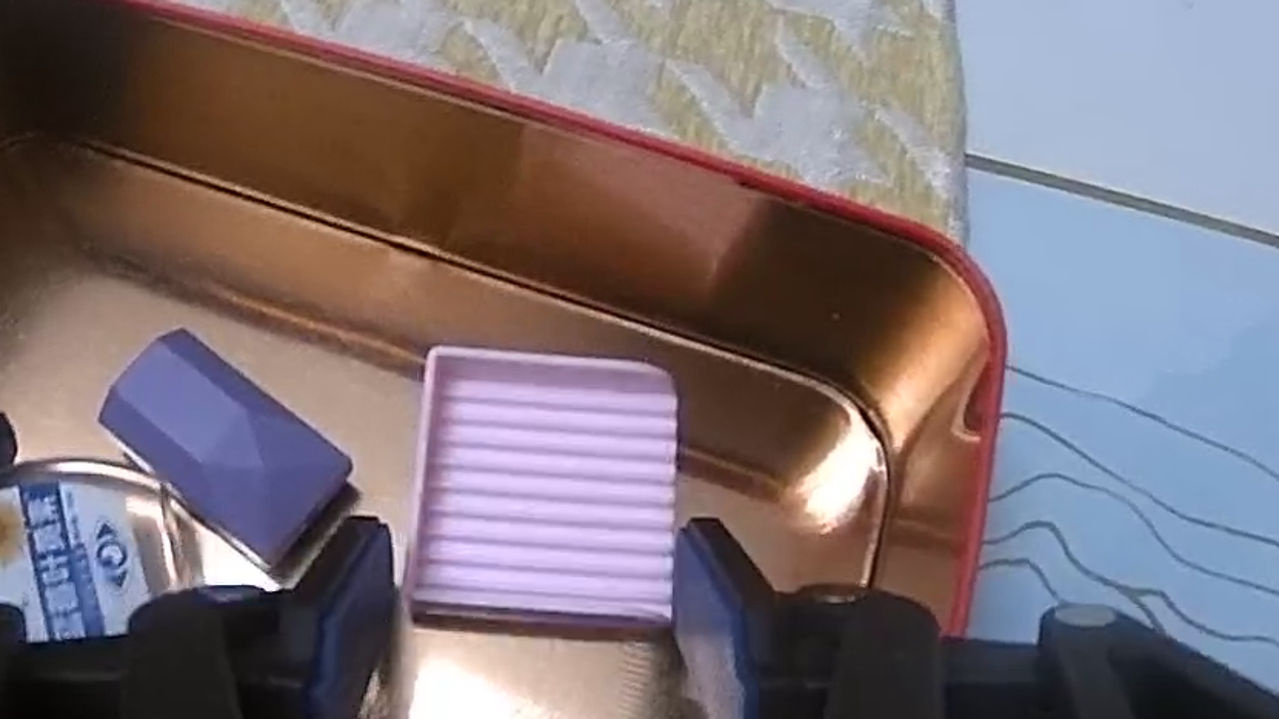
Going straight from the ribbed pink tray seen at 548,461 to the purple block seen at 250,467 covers 1.8 inches.
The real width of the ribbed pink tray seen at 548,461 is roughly 1.6 inches.
